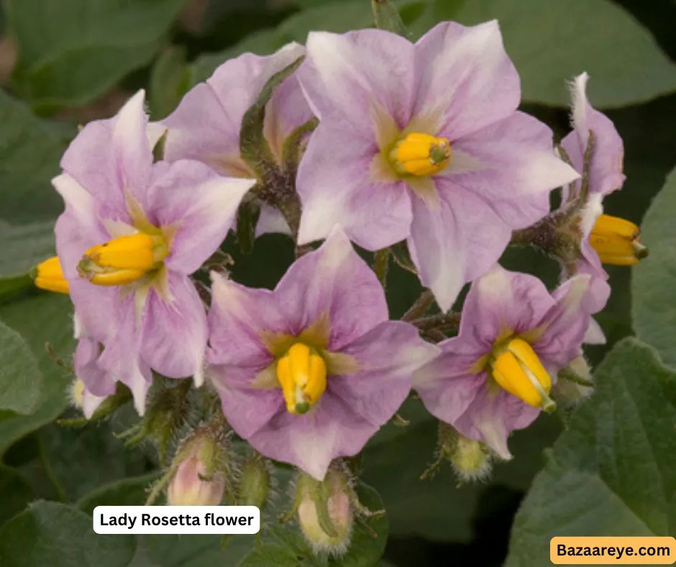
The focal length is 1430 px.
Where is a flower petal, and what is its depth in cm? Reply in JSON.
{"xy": [333, 292], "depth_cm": 16.1}
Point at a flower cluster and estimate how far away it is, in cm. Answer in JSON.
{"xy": [341, 190], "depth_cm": 16.3}
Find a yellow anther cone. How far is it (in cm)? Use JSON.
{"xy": [301, 378], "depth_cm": 15.9}
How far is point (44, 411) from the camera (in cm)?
21.5
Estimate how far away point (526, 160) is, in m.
0.167
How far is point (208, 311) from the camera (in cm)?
16.6
